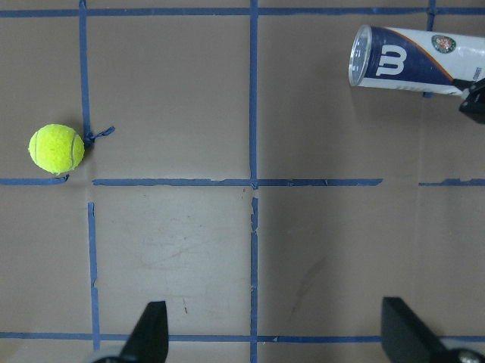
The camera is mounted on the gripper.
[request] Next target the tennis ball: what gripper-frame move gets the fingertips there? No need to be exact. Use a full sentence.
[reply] In the end effector's own frame, reaching the tennis ball takes a move of 26cm left, 7cm up and 30cm forward.
